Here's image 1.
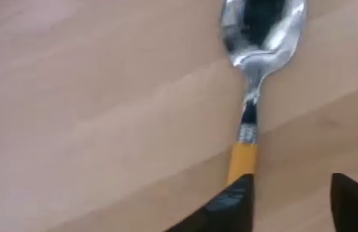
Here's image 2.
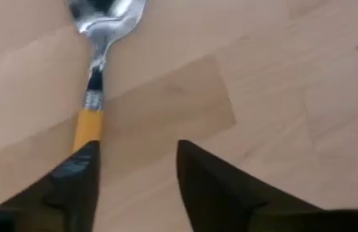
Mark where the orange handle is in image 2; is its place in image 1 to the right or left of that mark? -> right
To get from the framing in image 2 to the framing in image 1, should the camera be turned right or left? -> left
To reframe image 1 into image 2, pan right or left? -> right
